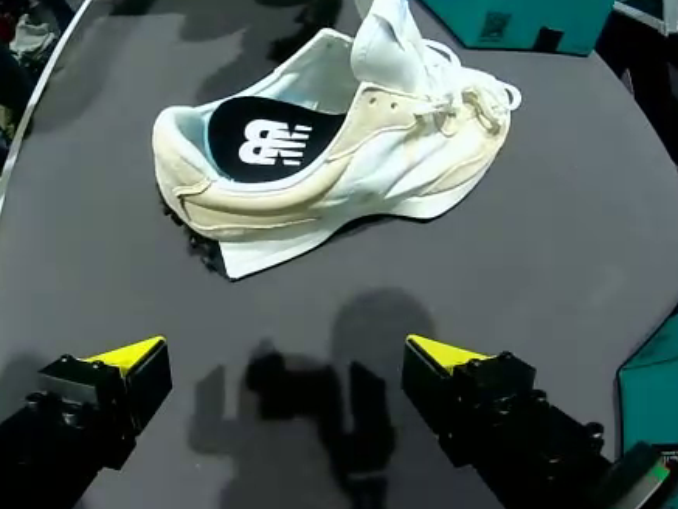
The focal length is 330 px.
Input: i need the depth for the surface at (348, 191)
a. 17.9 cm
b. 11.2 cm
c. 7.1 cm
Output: a.
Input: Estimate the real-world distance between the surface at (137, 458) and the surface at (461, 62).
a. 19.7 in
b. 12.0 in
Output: a.
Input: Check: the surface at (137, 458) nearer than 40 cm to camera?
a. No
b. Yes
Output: b.
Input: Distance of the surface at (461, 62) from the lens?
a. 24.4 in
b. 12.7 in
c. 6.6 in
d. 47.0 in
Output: b.
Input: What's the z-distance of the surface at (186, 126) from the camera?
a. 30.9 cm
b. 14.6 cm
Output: b.
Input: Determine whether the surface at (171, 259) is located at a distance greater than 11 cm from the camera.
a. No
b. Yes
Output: b.
